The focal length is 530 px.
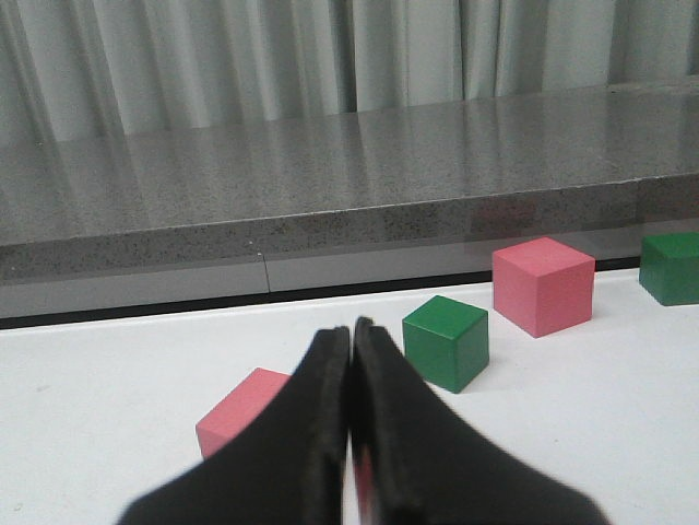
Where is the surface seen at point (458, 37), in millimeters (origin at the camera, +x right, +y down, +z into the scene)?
(217, -404, 1086)

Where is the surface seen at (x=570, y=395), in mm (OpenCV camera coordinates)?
(161, 115, 394)

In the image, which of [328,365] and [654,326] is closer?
[328,365]

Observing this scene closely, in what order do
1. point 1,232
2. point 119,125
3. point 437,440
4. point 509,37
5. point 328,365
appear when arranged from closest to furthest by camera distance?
1. point 437,440
2. point 328,365
3. point 1,232
4. point 509,37
5. point 119,125

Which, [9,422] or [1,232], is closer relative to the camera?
[9,422]

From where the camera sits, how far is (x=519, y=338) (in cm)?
46.6

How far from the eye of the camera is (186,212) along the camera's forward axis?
1.892ft

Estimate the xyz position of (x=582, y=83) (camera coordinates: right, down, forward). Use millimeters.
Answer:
(488, -324, 1134)

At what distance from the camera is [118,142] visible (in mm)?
1083

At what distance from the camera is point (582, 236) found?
1.784 ft

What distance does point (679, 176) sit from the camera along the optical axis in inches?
20.37

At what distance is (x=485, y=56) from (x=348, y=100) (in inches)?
11.50

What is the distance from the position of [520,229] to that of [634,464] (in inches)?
10.05

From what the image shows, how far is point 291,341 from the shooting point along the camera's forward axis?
1.640 feet

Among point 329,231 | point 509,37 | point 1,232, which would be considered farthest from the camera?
point 509,37

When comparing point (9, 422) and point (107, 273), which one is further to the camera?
point (107, 273)

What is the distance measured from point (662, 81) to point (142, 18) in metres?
1.051

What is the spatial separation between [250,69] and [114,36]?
27.1cm

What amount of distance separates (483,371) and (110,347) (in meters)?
0.352

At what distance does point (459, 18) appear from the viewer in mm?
1078

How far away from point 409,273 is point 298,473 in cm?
51.1

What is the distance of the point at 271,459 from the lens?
0.226ft

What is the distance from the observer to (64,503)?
1.148ft
